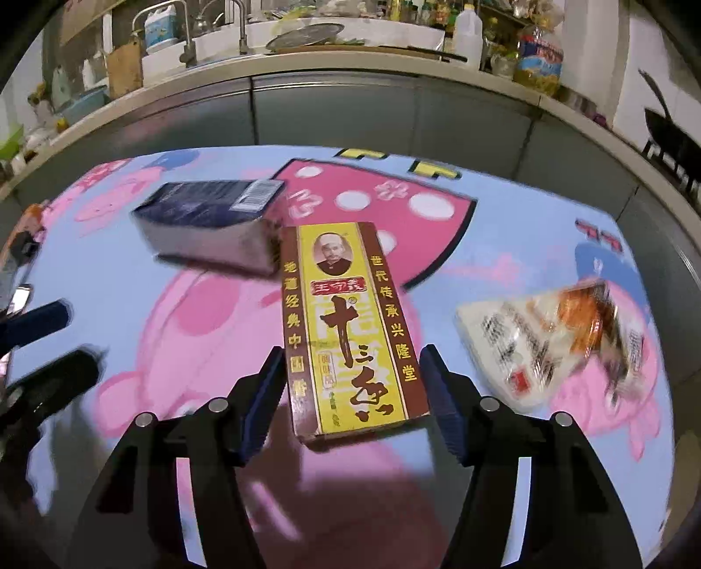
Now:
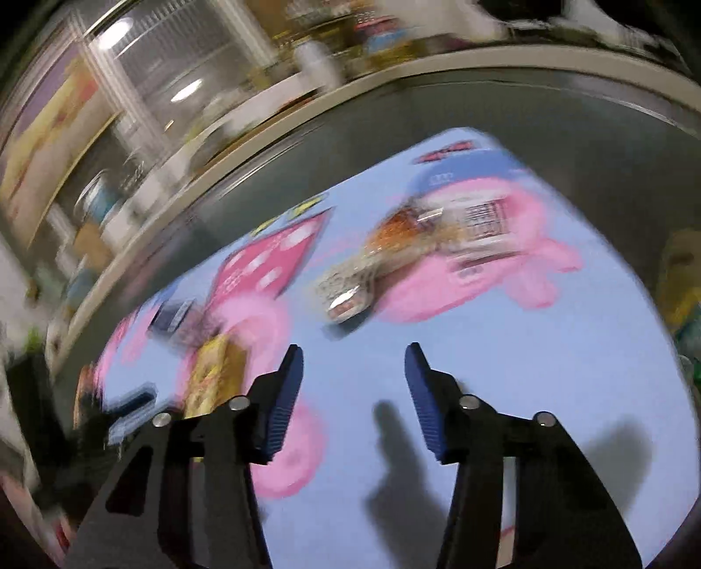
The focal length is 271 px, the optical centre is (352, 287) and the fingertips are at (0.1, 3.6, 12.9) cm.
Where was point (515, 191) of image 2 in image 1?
[647, 333]
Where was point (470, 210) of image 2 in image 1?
[632, 337]
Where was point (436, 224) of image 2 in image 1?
[616, 336]
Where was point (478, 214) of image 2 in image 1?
[635, 345]
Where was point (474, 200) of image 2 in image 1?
[632, 326]
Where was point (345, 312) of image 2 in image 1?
[524, 391]
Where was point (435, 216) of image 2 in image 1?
[617, 326]
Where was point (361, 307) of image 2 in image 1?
[541, 393]
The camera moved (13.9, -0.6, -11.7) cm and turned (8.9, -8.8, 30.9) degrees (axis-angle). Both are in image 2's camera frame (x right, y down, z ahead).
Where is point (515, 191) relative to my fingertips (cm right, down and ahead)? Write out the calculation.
Match in image 1: (647, 333)
Lens distortion: too large to triangulate
Depth ≈ 21.6 cm
Right of the camera ≈ 15.8 cm
Down from the camera ≈ -9.3 cm
Offset = (right, down, depth) - fingertips = (15.8, -9.3, 21.6) - (0.1, 3.6, 12.9) = (15.7, -12.9, 8.7) cm
Between the fingers? no
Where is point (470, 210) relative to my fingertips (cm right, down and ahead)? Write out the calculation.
Match in image 1: (632, 337)
Lens distortion: too large to triangulate
Depth ≈ 21.5 cm
Right of the camera ≈ 10.3 cm
Down from the camera ≈ -6.7 cm
Offset = (right, down, depth) - fingertips = (10.3, -6.7, 21.5) - (0.1, 3.6, 12.9) = (10.2, -10.3, 8.6) cm
Between the fingers? no
